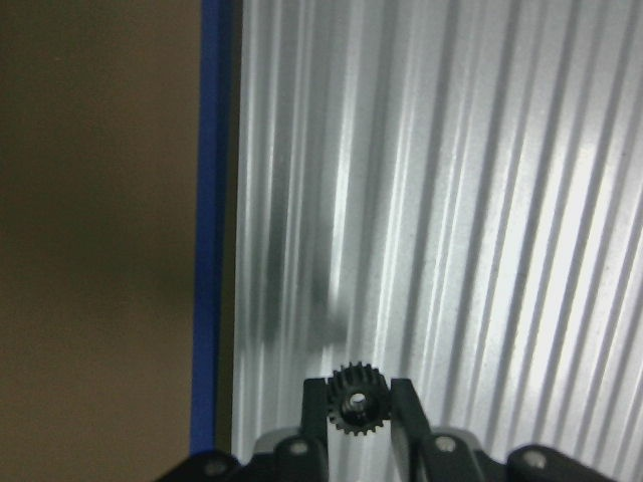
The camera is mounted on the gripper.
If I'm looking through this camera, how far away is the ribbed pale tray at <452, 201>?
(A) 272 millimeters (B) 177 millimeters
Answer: B
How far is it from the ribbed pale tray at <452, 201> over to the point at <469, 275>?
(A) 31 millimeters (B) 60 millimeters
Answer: A
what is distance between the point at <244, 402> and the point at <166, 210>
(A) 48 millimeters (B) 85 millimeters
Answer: B
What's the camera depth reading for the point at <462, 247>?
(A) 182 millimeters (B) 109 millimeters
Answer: A
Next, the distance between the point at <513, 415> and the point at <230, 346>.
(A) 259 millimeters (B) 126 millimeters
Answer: B
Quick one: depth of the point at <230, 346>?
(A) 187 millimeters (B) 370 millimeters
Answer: A
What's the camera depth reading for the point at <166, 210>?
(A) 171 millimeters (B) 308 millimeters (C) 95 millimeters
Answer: A
